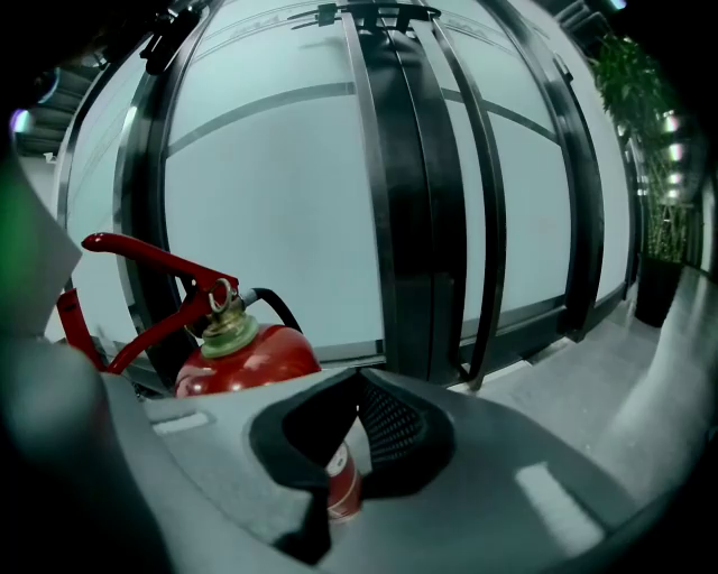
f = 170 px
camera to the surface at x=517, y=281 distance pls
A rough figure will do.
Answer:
approximately 0.41 meters
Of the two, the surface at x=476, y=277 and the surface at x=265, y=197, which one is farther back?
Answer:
the surface at x=476, y=277
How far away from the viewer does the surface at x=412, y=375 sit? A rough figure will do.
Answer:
approximately 0.46 meters
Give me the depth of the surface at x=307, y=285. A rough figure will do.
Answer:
approximately 0.37 meters
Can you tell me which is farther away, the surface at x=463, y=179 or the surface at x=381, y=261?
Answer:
the surface at x=463, y=179
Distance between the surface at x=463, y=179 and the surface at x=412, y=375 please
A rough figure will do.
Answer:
approximately 0.54 meters
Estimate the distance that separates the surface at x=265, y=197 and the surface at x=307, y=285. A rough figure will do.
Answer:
approximately 0.22 meters
